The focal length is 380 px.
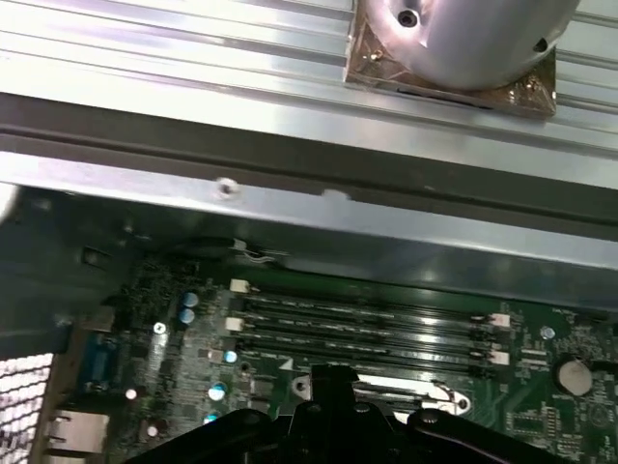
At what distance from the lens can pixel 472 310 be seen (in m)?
0.23

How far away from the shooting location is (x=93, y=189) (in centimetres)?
7.8

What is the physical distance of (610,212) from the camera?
0.08 meters

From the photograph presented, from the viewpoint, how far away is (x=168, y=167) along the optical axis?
80mm

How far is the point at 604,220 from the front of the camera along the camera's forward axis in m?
0.08

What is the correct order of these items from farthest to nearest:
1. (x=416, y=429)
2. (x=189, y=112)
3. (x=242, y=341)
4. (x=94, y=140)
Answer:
(x=189, y=112) → (x=242, y=341) → (x=416, y=429) → (x=94, y=140)

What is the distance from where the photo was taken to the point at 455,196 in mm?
82

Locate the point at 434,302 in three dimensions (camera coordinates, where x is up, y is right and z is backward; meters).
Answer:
(-0.039, 0.076, -0.228)

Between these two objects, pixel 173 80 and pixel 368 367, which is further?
pixel 173 80

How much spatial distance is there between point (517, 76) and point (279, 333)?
245mm

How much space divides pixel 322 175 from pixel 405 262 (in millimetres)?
107

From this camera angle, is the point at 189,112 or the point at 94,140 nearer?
the point at 94,140

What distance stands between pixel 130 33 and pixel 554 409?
36.9 centimetres

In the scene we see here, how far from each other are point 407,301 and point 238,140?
0.17 m

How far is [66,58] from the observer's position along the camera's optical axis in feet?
0.86

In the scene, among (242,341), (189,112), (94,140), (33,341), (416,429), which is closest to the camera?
(94,140)

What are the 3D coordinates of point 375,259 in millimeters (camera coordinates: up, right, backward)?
(-11, 32, -179)

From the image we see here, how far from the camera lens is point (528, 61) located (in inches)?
10.13

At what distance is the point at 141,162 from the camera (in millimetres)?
79

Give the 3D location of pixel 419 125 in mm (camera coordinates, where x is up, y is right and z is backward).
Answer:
(81, 83, -280)

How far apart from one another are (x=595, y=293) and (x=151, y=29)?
319mm

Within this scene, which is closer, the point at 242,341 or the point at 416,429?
the point at 416,429

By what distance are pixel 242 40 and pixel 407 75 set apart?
12.3 centimetres
